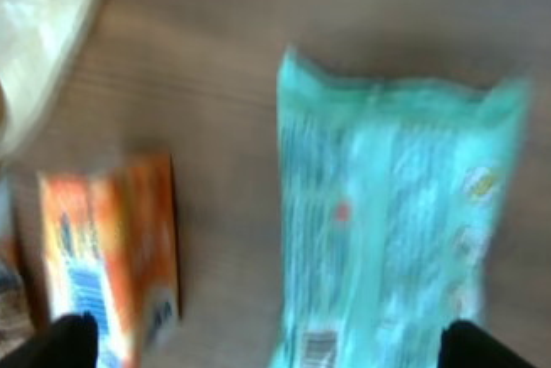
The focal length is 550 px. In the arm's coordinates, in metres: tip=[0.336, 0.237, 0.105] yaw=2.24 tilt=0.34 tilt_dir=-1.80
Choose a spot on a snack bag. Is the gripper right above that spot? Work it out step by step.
Snack bag: at (110, 213)
Going straight down, the gripper lands at: (331, 205)
Offset right in the picture ≈ -0.070 m
Offset up in the picture ≈ -0.001 m
Picture right, in the arm's axes = (cos(yaw), sin(yaw)) = (cos(2.24), sin(2.24)) = (-0.620, 0.784)
Picture up, in the arm's axes = (-sin(yaw), cos(yaw)) = (-0.784, -0.620)
Move = offset right × picture right + offset up × picture up = -0.070 × (-0.620, 0.784) + (-0.001) × (-0.784, -0.620) = (0.044, -0.054) m
New position = tip + move = (0.336, 0.237) + (0.044, -0.054) = (0.380, 0.183) m
Distance to move = √(0.044² + (-0.054)²) = 0.070 m
Lined up (within 0.02 m)? 0.070 ≥ 0.02, so no
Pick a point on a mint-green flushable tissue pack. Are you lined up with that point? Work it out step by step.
Mint-green flushable tissue pack: at (398, 147)
Going straight down, the gripper lands at: (331, 205)
Offset right in the picture ≈ 0.020 m
Offset up in the picture ≈ 0.021 m
Picture right, in the arm's axes = (cos(yaw), sin(yaw)) = (cos(2.24), sin(2.24)) = (-0.620, 0.784)
Picture up, in the arm's axes = (-sin(yaw), cos(yaw)) = (-0.784, -0.620)
Move = offset right × picture right + offset up × picture up = 0.020 × (-0.620, 0.784) + 0.021 × (-0.784, -0.620) = (-0.029, 0.003) m
New position = tip + move = (0.336, 0.237) + (-0.029, 0.003) = (0.307, 0.240) m
Distance to move = √((-0.029)² + 0.003²) = 0.029 m
Lined up (within 0.02 m)? 0.029 ≥ 0.02, so no
